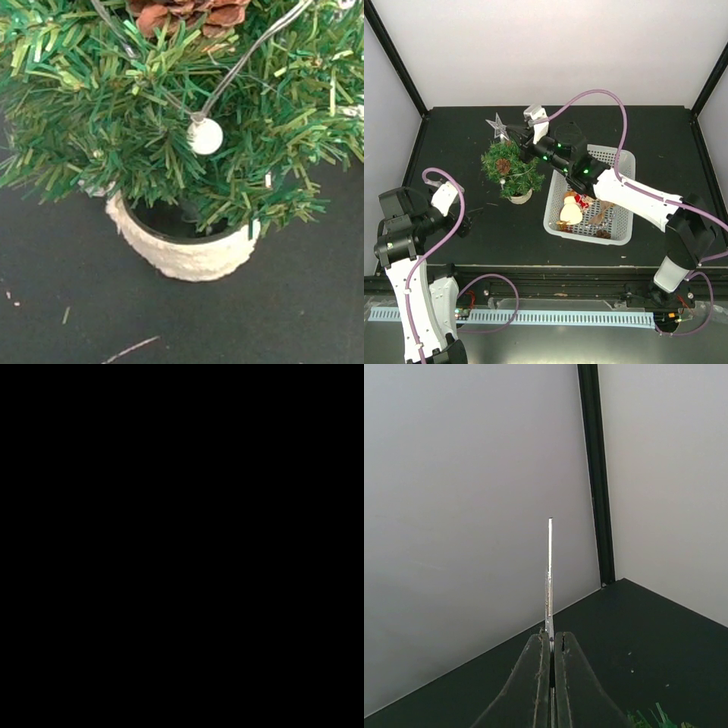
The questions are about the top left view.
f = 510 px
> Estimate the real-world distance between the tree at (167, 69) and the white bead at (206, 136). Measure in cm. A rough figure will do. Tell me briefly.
Going straight from the tree at (167, 69) to the white bead at (206, 136) covers 5 cm.
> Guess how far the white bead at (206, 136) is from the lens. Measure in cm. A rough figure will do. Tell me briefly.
The white bead at (206, 136) sits 21 cm from the camera.
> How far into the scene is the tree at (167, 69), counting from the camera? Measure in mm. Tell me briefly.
From the viewpoint of this photo, the tree at (167, 69) is 164 mm away.
